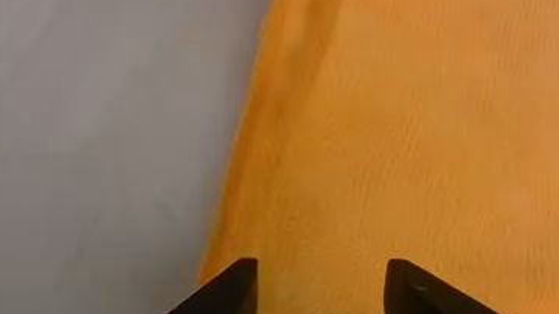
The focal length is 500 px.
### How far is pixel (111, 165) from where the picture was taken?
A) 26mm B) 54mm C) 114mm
C

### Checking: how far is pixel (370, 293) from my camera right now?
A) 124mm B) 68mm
A

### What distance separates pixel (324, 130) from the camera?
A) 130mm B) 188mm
A

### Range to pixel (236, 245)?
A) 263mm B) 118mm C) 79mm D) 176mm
B

